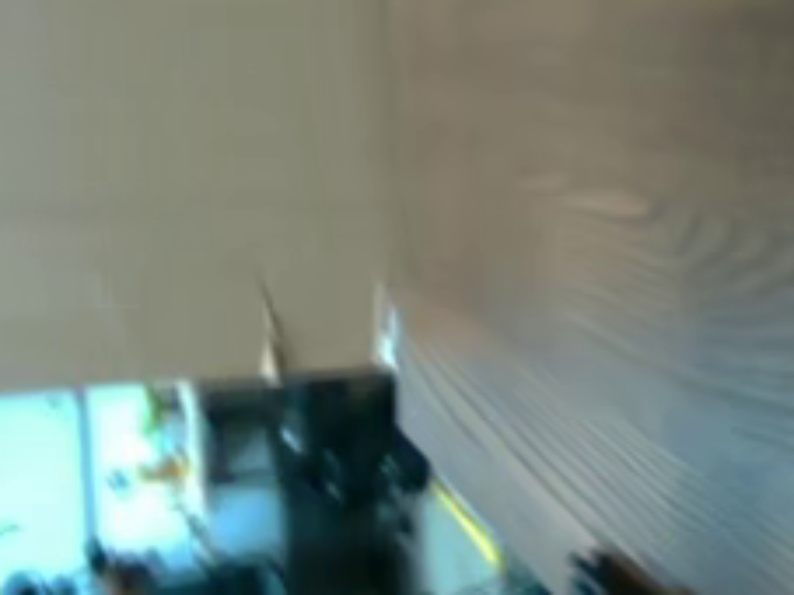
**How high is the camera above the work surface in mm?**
274

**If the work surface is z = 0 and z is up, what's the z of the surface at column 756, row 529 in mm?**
0

